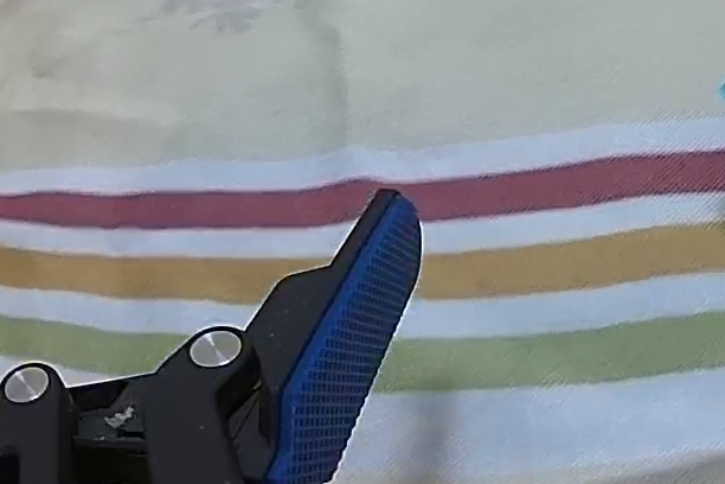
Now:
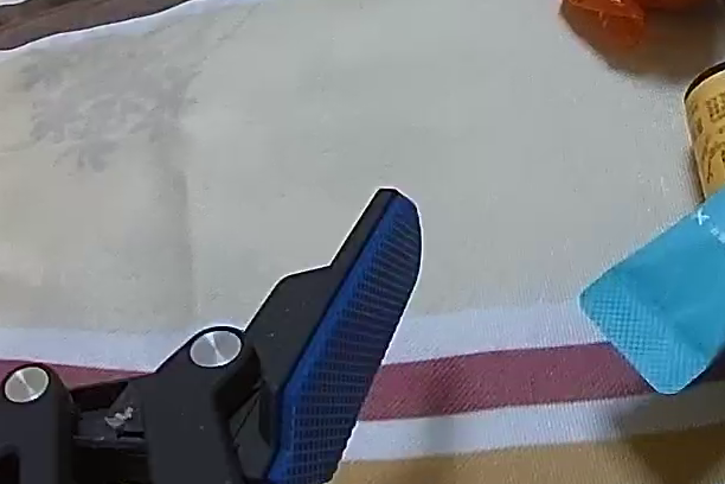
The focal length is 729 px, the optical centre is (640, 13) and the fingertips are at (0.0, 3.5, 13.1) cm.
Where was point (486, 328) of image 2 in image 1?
[616, 137]
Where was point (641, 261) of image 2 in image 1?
out of view
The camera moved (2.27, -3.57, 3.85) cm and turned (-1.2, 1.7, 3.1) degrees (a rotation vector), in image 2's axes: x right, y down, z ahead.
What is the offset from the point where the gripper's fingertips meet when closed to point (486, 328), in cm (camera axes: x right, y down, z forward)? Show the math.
Match in image 1: (616, 137)
Lens distortion: too large to triangulate
Depth ≈ 13.2 cm
Right of the camera ≈ -3.0 cm
Down from the camera ≈ 6.2 cm
From the fingertips = (right, down, depth) - fingertips = (-3.0, 6.2, 13.2) - (0.0, 3.5, 13.1) = (-3.0, 2.7, 0.1) cm
If I closed now, would that point be between the fingertips? no
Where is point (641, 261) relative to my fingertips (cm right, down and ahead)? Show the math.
Match in image 1: out of view, so can't triangulate
Depth ≈ 11.4 cm
Right of the camera = (x - centre x) × depth / focal length = (641 - 640) × 11.4 / 729 = 0.0 cm
Down from the camera = (y - centre y) × depth / focal length = (261 - 13) × 11.4 / 729 = 3.9 cm
From the fingertips = (right, down, depth) - fingertips = (0.0, 3.9, 11.4) - (0.0, 3.5, 13.1) = (0.0, 0.4, -1.7) cm
If I closed now, would that point be between the fingertips? yes
